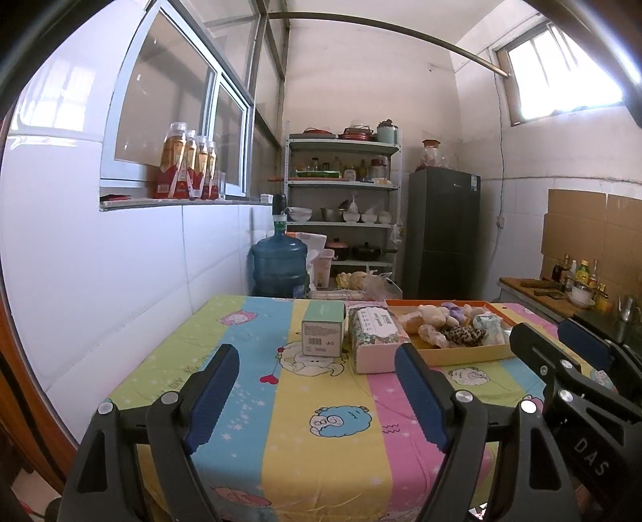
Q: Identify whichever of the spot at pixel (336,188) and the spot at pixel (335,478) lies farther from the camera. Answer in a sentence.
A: I'd go with the spot at pixel (336,188).
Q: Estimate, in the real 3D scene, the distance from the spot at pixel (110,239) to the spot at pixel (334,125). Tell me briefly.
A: Best guess: 244 cm.
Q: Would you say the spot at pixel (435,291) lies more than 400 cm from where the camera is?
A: no
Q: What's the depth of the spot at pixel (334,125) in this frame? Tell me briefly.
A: About 213 cm.
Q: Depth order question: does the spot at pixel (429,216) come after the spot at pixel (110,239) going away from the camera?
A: yes
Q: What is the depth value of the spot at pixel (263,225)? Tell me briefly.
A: 135 cm or so.
